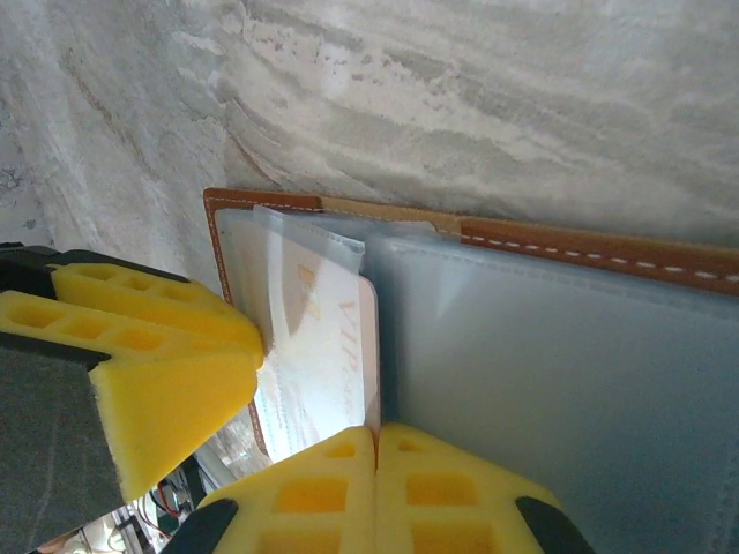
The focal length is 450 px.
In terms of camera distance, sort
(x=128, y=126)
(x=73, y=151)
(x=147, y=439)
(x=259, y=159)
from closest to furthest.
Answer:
(x=147, y=439) → (x=259, y=159) → (x=128, y=126) → (x=73, y=151)

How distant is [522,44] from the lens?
2.46 inches

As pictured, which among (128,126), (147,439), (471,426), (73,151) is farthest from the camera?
(73,151)

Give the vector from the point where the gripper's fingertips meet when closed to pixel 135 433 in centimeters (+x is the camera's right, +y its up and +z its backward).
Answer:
(-5.3, 0.1, -0.6)

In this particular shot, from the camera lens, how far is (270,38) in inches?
4.10

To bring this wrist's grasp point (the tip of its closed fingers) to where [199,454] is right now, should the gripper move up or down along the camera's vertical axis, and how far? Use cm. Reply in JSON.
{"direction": "down", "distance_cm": 8.5}

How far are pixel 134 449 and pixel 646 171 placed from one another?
0.111 m

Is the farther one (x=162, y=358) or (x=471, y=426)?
(x=162, y=358)

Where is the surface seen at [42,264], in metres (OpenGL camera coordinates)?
(-0.097, 0.004, -0.131)

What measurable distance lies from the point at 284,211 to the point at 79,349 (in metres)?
0.056

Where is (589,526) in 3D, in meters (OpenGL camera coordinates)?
(0.033, -0.038, -0.068)

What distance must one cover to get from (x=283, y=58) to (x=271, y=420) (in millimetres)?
109

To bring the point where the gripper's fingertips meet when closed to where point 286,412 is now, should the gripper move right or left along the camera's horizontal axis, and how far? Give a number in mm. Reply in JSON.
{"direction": "left", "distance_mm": 26}

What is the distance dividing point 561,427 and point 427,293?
0.029m

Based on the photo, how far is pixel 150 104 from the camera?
0.172 meters

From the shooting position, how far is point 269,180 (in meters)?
0.124

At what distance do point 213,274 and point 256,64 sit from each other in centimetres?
9.2

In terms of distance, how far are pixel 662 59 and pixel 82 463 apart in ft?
0.415

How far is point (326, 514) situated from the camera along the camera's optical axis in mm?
60

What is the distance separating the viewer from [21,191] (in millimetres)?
530

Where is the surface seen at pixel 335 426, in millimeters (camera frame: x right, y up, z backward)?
(-8, -36, -107)

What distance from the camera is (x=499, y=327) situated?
2.72 inches

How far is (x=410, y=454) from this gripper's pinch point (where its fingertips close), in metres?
0.018

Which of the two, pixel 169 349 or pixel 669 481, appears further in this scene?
pixel 169 349

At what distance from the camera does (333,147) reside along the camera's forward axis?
10.0cm

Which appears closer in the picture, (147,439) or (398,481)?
(398,481)

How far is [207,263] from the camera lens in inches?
7.06
